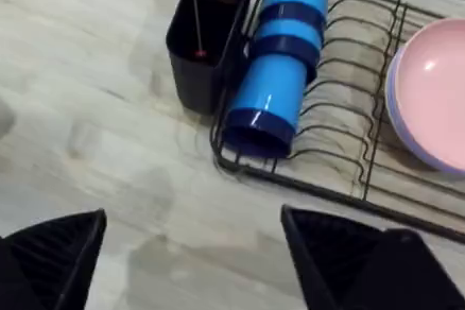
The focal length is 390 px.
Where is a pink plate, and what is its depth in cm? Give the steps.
Position in the image: (458, 88)
Opposite edges: (459, 19), (459, 169)
Size in pixels = 169 - 19 = 150 px
Physical size ~ 17.0 cm
Distance from the camera = focal length * physical size / size in pixels = 390 * 17.0 / 150 = 44.2 cm
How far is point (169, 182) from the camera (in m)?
0.448
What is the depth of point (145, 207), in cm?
44.1
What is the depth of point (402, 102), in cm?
44.4
